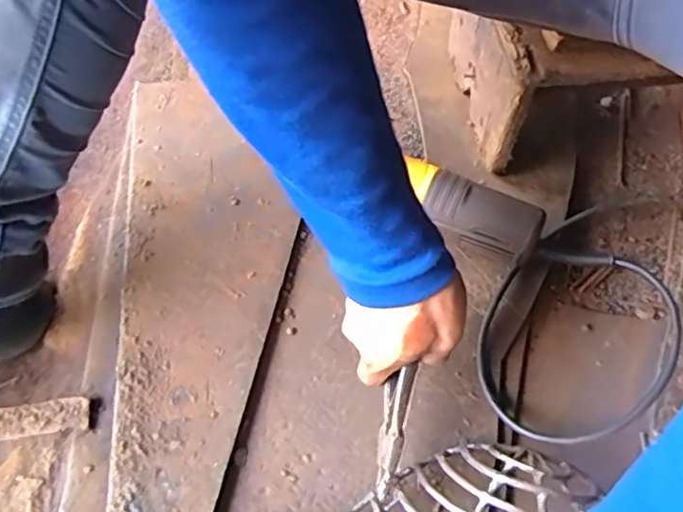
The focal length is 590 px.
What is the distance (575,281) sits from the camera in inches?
21.26

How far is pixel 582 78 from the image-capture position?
468 mm

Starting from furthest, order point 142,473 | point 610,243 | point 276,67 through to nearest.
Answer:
1. point 610,243
2. point 142,473
3. point 276,67

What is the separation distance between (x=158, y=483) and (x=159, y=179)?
10.90 inches

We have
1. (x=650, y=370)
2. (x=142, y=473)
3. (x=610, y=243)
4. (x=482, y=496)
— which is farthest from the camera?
(x=610, y=243)

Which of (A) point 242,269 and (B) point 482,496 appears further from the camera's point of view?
(A) point 242,269

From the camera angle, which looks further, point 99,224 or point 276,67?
point 99,224

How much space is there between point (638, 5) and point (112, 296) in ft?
1.526

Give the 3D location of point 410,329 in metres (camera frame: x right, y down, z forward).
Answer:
(0.043, 0.046, 0.366)

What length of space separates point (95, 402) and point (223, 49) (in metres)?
0.333

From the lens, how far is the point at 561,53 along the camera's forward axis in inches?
18.41

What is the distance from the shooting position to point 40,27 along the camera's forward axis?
1.139 feet

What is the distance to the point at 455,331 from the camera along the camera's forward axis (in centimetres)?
37.6

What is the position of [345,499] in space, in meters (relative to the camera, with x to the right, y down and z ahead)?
(0.003, 0.182, 0.440)

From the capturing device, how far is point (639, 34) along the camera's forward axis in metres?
0.364

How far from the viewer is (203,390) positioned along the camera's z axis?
1.553 feet

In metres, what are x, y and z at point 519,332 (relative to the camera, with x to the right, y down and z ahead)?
(0.155, 0.067, 0.505)

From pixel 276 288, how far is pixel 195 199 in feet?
0.406

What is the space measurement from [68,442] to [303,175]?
1.014 feet

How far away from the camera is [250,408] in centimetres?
47.1

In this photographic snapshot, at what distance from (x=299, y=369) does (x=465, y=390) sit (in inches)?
5.40

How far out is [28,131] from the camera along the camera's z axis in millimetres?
384

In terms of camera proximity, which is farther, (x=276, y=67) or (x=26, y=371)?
(x=26, y=371)
